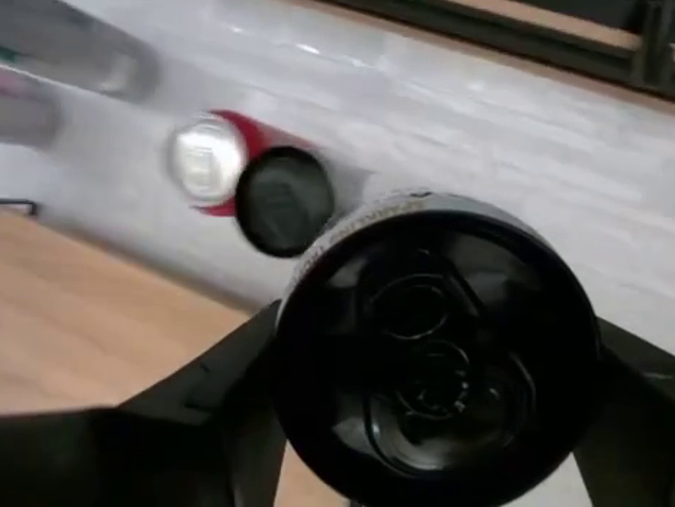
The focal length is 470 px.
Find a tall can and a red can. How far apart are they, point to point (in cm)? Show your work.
Tall can: pixel (6, 23), depth ~ 28.7 cm
Red can: pixel (222, 139), depth ~ 26.9 cm
Gap across the image ~ 15.9 cm
Depth gap = 28.7 - 26.9 = 1.8 cm
Distance = sqrt(gap across the image**2 + depth gap**2) = sqrt(15.9**2 + 1.8**2) = 16.0 cm
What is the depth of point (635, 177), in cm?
33.2
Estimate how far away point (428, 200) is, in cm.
8.6
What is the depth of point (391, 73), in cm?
36.8
